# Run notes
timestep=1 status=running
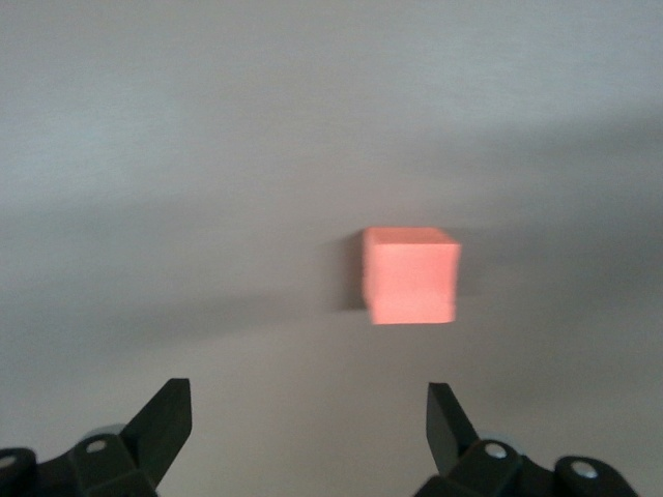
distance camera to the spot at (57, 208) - 326 mm
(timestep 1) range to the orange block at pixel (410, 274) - 293 mm
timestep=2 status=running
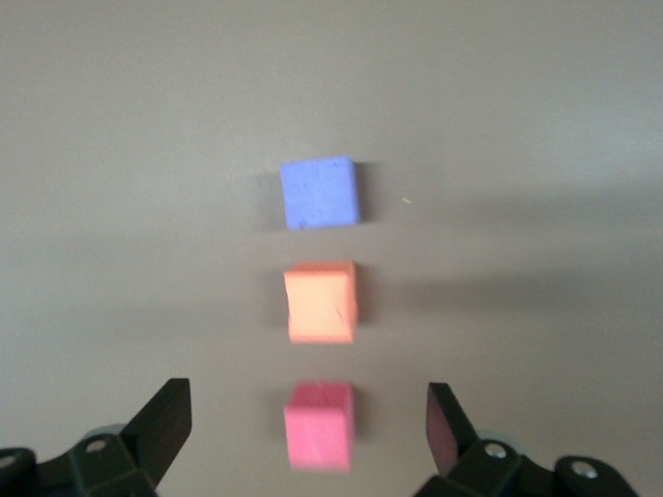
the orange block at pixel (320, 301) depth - 369 mm
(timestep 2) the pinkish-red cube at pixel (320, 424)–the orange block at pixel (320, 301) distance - 123 mm
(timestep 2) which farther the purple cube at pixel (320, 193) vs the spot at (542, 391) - The spot at (542, 391)
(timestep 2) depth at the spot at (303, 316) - 374 mm
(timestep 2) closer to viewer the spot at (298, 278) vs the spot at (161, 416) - The spot at (161, 416)
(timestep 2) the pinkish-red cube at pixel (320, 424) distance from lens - 389 mm
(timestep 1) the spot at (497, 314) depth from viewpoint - 369 mm
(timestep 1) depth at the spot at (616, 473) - 97 mm
